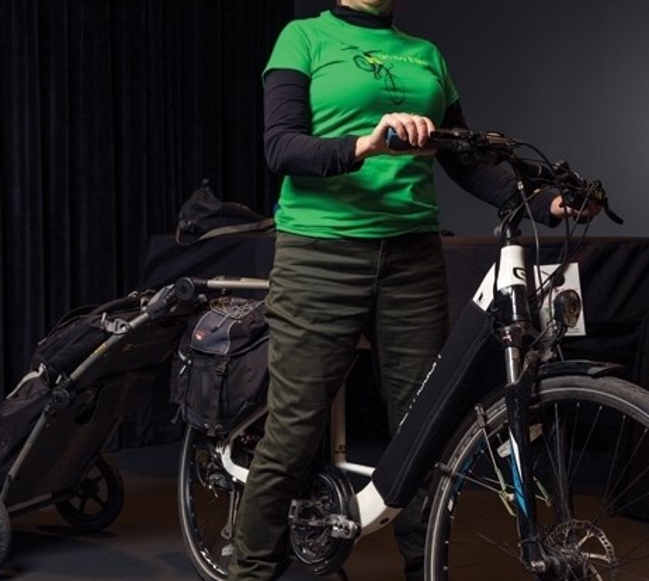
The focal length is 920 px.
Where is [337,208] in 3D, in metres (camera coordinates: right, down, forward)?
(0.03, -0.15, 1.73)

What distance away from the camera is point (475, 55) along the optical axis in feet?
15.5

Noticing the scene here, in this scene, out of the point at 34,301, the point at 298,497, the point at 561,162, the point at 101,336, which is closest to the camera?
the point at 561,162

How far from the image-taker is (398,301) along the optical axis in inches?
70.6

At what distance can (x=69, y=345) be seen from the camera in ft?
7.49

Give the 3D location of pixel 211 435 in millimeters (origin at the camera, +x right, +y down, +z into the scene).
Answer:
(-251, 324, 2039)

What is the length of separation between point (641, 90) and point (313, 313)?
2.95 meters

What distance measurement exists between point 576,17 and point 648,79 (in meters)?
0.48

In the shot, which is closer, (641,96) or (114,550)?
(114,550)

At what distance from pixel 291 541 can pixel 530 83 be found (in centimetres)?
322

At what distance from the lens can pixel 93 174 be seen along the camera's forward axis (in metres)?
4.20

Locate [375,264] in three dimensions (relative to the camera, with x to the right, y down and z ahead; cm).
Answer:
(10, -5, 176)

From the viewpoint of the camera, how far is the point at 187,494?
7.28 feet

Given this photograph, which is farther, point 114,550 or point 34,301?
point 34,301

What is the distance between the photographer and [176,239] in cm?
352

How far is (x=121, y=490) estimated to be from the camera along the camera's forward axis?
275 centimetres

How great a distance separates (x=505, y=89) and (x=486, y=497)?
8.07 ft

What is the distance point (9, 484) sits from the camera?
2365 millimetres

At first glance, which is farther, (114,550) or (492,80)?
(492,80)

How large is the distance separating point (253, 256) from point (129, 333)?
1288mm

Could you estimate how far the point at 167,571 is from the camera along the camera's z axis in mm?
2371

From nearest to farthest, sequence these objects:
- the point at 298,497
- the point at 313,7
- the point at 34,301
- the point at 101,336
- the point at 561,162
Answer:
the point at 561,162, the point at 298,497, the point at 101,336, the point at 34,301, the point at 313,7

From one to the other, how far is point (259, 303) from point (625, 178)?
263 cm
